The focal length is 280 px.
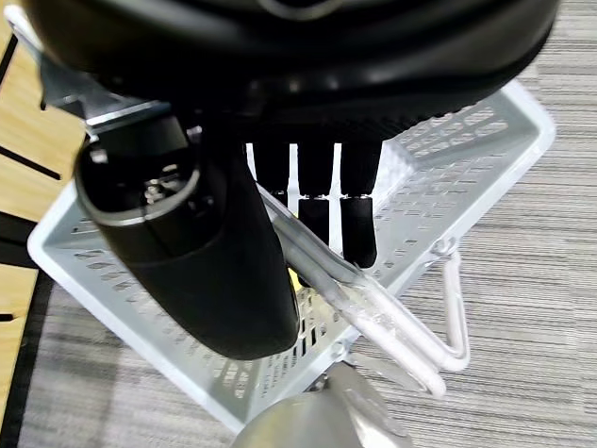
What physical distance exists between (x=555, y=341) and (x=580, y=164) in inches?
15.01

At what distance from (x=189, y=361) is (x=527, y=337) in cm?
60.7

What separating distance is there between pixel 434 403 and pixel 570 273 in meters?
0.368

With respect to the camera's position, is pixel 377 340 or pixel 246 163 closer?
pixel 246 163

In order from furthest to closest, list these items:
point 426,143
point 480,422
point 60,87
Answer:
point 480,422 > point 426,143 > point 60,87

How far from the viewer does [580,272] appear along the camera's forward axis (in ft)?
1.830

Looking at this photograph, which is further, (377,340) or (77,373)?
(77,373)

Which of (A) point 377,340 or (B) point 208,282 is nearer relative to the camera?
(B) point 208,282

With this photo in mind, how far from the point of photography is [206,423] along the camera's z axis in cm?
56.5

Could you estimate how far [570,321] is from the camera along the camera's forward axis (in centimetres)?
53.6

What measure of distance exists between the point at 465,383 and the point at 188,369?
51.6 cm

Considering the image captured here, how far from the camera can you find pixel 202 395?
268mm

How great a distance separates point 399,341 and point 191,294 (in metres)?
0.085

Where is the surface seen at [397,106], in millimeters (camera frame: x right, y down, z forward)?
(22, -26, 65)

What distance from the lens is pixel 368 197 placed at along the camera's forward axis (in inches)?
5.25

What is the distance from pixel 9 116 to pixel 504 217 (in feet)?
3.357

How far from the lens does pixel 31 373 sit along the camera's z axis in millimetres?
632

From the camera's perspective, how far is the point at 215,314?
0.075m

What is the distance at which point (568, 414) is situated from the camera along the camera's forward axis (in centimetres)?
49.2

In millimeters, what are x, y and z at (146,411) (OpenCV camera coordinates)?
(-320, 395, 586)

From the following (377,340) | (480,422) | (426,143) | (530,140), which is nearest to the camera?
(377,340)

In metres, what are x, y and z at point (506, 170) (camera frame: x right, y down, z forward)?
(0.189, -0.049, 0.263)

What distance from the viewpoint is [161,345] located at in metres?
0.276
